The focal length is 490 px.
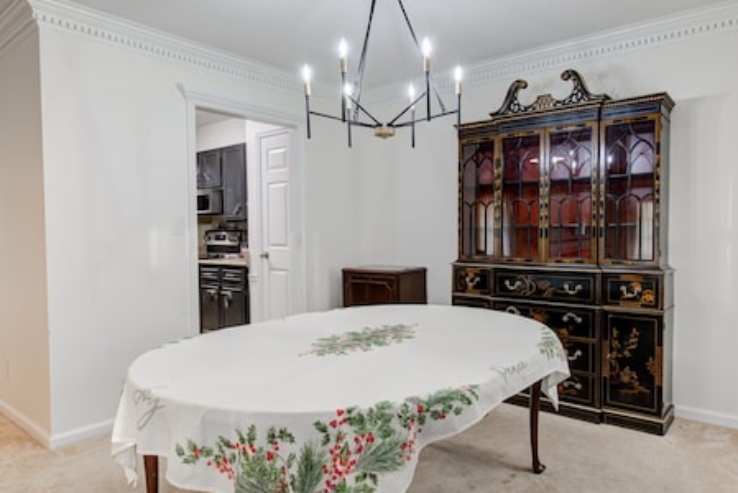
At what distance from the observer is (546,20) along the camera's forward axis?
9.69 feet

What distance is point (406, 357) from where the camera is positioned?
66.9 inches

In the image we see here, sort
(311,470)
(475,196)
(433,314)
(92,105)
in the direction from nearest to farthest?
(311,470) → (433,314) → (92,105) → (475,196)

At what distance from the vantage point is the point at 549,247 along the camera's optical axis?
3196mm

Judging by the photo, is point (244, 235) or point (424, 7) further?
point (244, 235)

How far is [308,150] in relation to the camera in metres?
4.18

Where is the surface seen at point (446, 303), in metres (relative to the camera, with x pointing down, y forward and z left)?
(0.47, 4.03, -0.64)

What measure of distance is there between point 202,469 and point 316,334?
0.83m

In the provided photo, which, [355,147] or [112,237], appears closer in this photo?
[112,237]

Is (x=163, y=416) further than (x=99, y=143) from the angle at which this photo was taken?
No

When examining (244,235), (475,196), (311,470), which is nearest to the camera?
(311,470)

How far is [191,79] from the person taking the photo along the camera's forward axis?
340 centimetres

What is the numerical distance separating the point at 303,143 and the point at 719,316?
321 cm

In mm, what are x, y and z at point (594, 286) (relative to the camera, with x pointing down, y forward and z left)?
(245, 2952, -1381)

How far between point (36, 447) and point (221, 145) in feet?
12.2

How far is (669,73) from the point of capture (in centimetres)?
298

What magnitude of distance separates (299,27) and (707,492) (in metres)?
3.28

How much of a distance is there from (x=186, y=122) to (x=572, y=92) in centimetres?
258

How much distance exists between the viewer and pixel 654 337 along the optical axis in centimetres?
280

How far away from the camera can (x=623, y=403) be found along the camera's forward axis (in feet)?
9.54

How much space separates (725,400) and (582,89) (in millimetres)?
2092

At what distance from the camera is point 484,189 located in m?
3.63

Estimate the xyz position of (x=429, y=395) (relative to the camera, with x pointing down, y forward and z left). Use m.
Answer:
(0.41, 1.35, -0.17)
